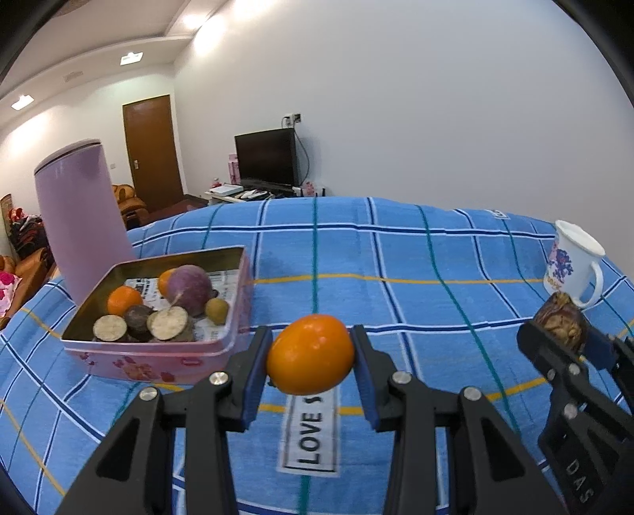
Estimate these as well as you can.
How far should the jaws open to grab the smooth round orange @ (311, 356)?
[A] 1.8 cm
[B] 0.8 cm
[C] 3.8 cm
Answer: C
